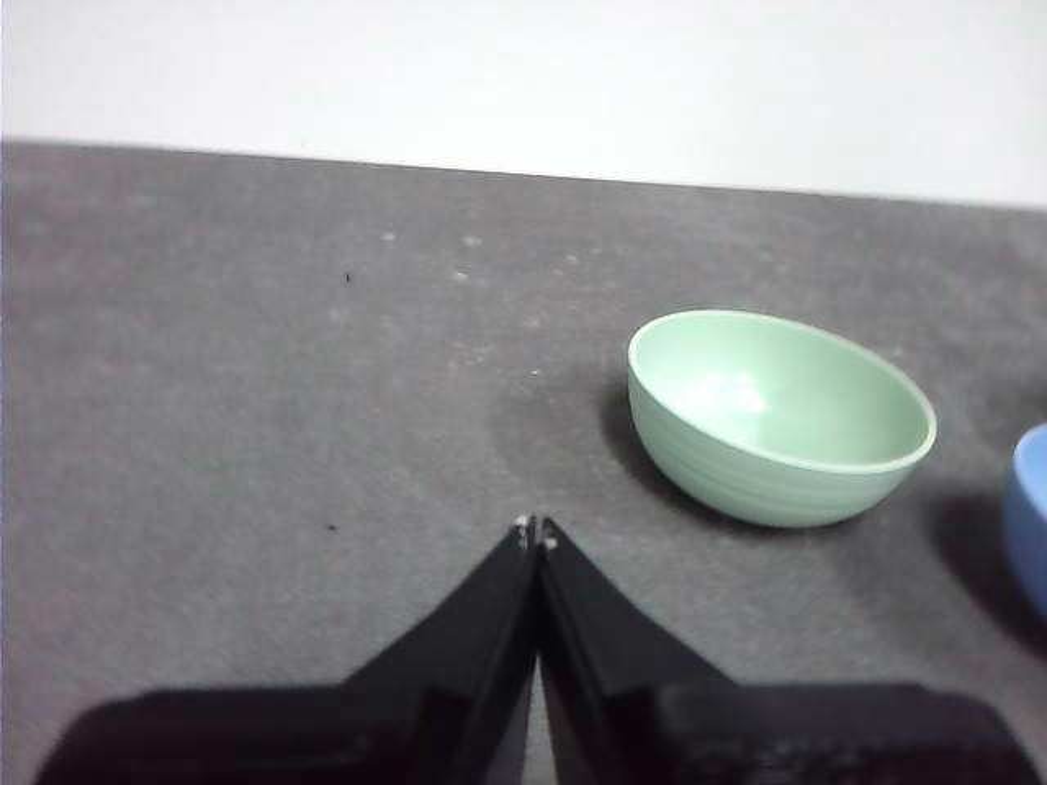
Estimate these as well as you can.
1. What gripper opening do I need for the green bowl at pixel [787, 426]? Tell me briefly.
Edge to edge, the green bowl at pixel [787, 426] spans 0.12 m.
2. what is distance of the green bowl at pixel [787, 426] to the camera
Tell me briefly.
The estimated depth of the green bowl at pixel [787, 426] from the camera is 0.39 m.
